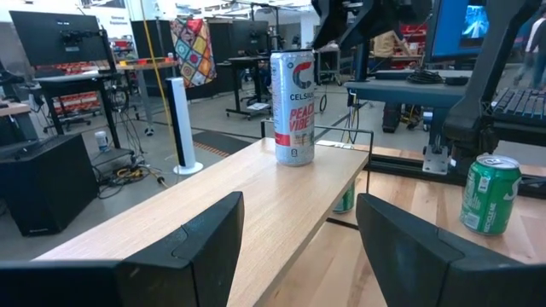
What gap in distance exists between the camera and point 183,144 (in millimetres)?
2677

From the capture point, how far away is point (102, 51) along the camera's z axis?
8.639ft

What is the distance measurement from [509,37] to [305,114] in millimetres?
443

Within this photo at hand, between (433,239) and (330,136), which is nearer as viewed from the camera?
(433,239)

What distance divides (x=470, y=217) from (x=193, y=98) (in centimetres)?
576.3

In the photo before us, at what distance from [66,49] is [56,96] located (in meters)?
0.453

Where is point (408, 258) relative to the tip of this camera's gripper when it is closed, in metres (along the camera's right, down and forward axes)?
(0.025, 0.008, -0.038)

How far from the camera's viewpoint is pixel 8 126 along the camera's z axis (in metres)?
2.227

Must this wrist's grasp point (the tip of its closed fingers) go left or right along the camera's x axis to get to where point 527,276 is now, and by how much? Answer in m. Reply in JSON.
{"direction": "right", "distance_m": 0.028}

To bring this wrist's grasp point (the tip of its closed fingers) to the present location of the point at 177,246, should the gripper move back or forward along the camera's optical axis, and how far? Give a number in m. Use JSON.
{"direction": "back", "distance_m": 0.046}

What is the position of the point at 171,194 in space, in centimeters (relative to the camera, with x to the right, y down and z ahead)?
(-12.7, 4.7, 33.6)

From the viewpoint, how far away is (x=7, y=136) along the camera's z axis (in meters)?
2.232

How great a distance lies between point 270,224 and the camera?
27.2cm

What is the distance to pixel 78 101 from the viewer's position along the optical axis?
15.030 feet

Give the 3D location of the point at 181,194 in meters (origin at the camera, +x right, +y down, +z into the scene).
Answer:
(-0.115, 0.046, 0.338)

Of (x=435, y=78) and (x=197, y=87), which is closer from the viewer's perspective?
(x=435, y=78)

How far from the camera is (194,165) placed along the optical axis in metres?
2.825

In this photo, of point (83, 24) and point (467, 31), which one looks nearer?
point (467, 31)

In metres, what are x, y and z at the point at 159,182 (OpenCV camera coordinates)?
(-1.097, 0.254, 2.598)

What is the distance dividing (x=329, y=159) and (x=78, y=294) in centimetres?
39.3

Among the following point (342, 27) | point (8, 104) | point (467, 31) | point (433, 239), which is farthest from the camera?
point (8, 104)

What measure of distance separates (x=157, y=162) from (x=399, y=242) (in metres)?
3.289

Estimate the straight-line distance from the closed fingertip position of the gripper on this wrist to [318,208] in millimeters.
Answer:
193

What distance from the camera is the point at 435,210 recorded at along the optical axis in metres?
0.526

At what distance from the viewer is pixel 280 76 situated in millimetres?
353

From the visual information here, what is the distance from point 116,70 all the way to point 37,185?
1363mm

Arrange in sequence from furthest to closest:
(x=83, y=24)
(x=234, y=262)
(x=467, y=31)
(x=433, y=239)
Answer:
1. (x=83, y=24)
2. (x=467, y=31)
3. (x=234, y=262)
4. (x=433, y=239)
